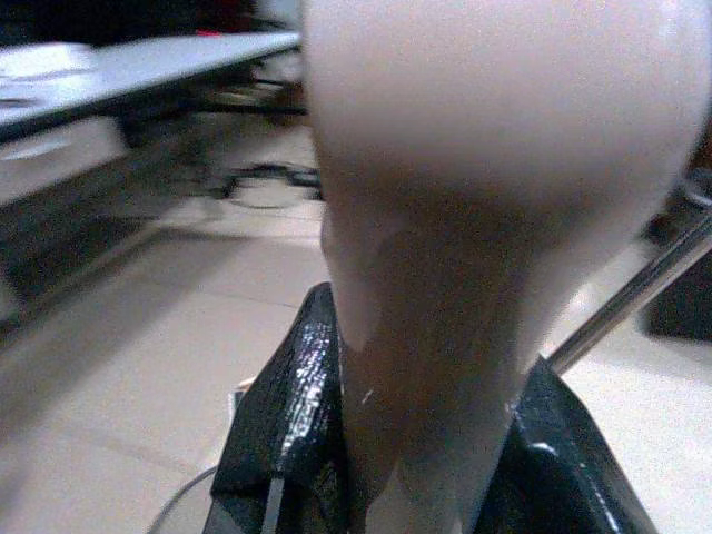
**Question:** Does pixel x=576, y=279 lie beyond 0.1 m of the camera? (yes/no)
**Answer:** no

